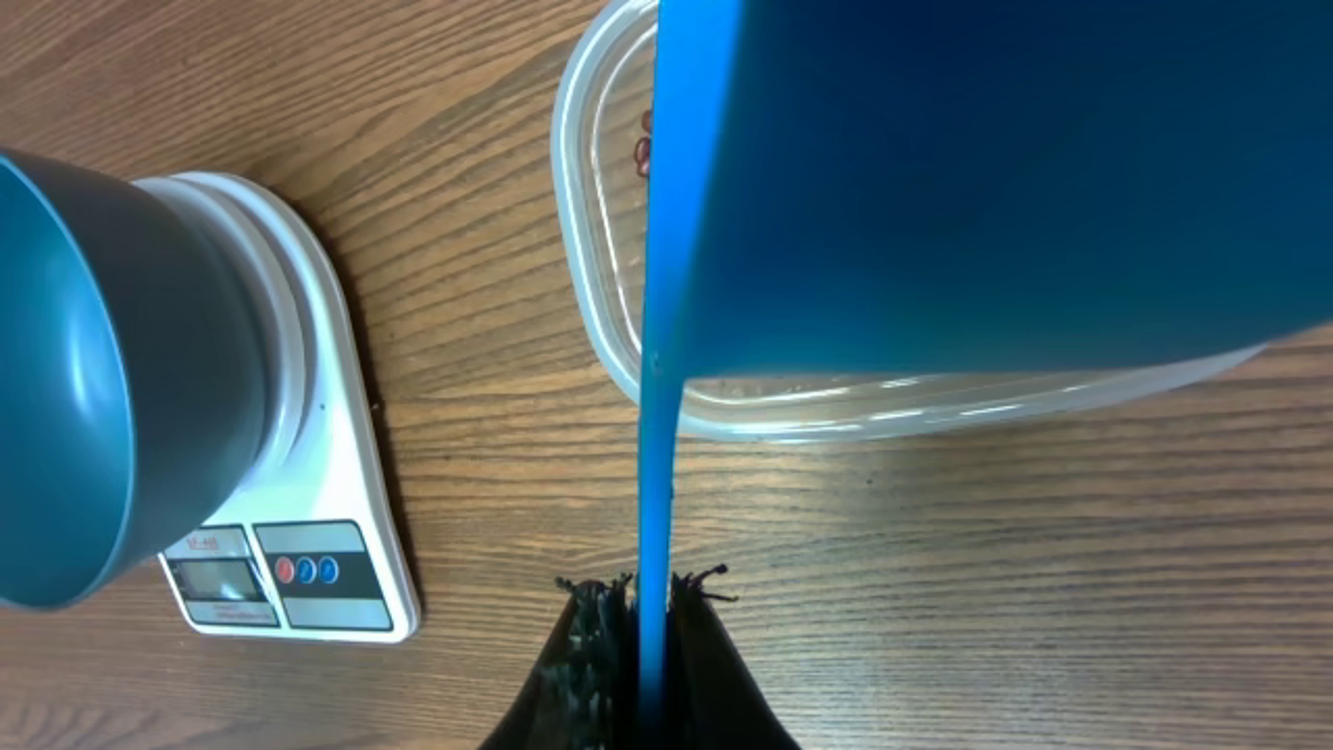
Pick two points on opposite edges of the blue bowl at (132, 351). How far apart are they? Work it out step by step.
Physical size ≈ 13.2 cm
Opposite edges: (133, 188), (133, 565)
Apparent size = 565 - 188 = 377 px
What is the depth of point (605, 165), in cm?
17.6
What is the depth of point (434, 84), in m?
0.267
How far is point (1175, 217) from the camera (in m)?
0.157
